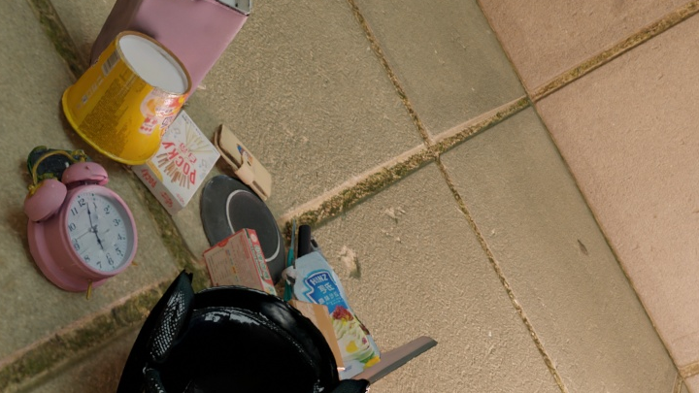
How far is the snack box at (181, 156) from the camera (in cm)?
120.9
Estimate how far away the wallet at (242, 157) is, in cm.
132.4
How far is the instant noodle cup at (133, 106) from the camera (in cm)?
109.4
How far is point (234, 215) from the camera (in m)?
1.263
